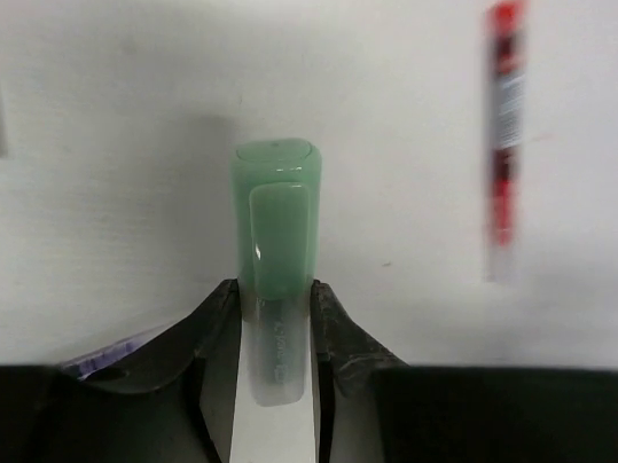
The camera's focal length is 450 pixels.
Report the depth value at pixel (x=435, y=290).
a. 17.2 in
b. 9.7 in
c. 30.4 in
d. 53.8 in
b. 9.7 in
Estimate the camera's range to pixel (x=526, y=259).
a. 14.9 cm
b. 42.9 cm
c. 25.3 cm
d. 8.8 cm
c. 25.3 cm
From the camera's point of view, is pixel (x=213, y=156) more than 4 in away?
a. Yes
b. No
a. Yes
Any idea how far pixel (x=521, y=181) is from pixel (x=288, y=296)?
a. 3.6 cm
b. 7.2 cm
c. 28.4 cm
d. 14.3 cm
d. 14.3 cm
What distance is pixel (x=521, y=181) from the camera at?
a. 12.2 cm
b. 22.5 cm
b. 22.5 cm
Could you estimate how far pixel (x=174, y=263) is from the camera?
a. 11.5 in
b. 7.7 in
b. 7.7 in
